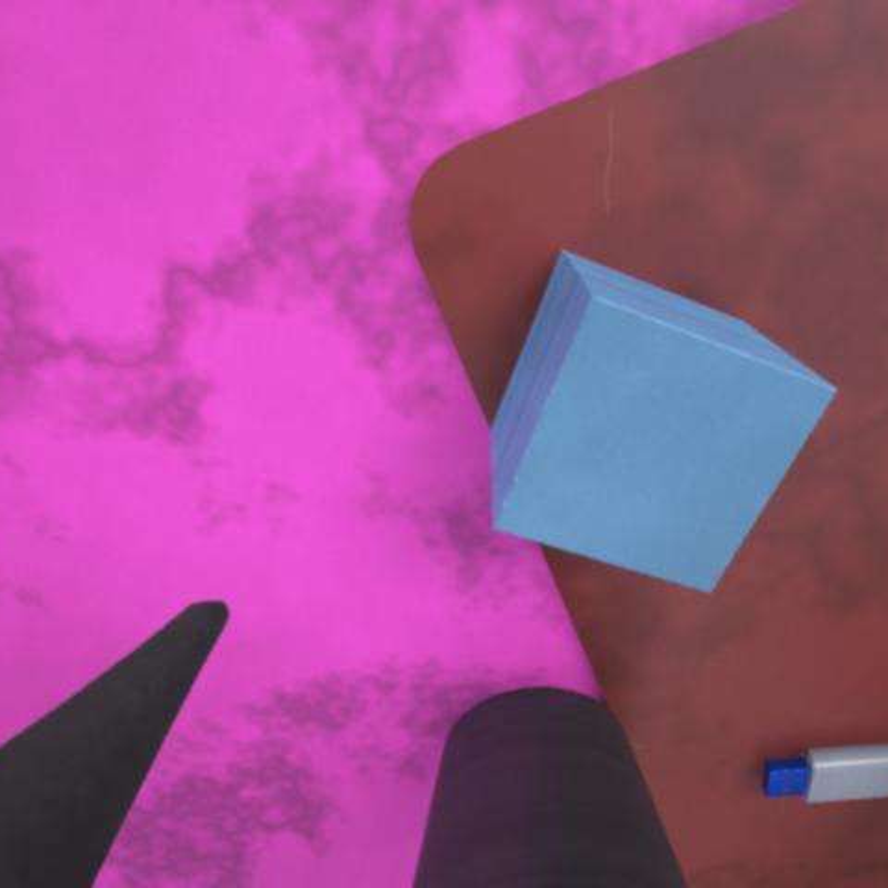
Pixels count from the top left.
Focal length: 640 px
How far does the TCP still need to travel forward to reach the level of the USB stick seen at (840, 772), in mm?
Around 54mm.
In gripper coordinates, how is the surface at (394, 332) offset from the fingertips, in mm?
Left by 36mm, up by 24mm and forward by 60mm.
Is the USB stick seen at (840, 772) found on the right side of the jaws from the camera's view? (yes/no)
Yes.
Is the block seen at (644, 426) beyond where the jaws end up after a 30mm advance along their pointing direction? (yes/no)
No.
